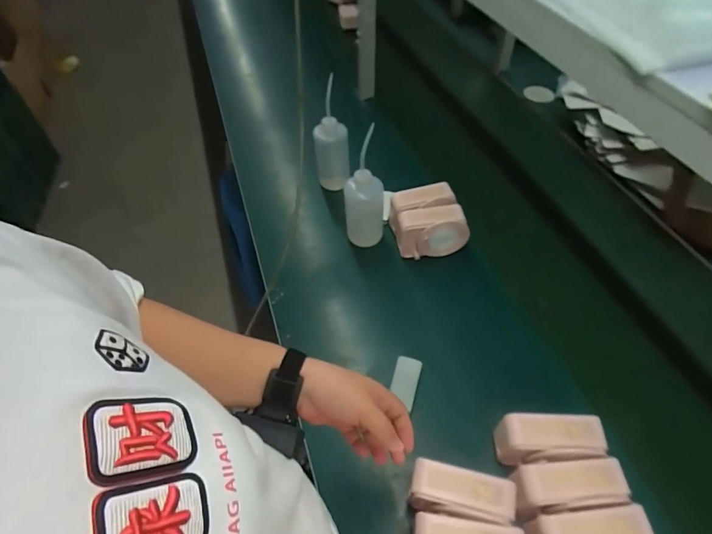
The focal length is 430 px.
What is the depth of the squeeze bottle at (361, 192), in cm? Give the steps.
Edge pixels: (372, 123), (371, 246)
Actual size ≈ 23.8 cm
Size in pixels = √((372 - 371)² + (246 - 123)²) = 123 px
Depth = focal length · actual size / size in pixels = 430 · 23.8 / 123 = 83.2 cm
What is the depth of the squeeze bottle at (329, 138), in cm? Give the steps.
Edge pixels: (331, 73), (338, 191)
Actual size ≈ 26.1 cm
Size in pixels = √((338 - 331)² + (191 - 73)²) = 118 px
Depth = focal length · actual size / size in pixels = 430 · 26.1 / 118 = 95.1 cm
